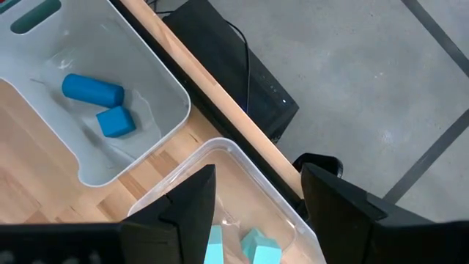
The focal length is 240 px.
Prompt: If the teal block near [214, 253] were exchanged with the blue block near [91, 91], would the teal block near [214, 253] have to travel rightward in the camera's view?
Response: no

Prompt: Which side edge of the frame is the blue block near [91, 91] closest to: left or right?
Response: left

Prompt: Reading the image line by line, starting at the top like a page of text, which of the blue block near [91, 91] or the teal block near [214, 253] comes later?
Response: the teal block

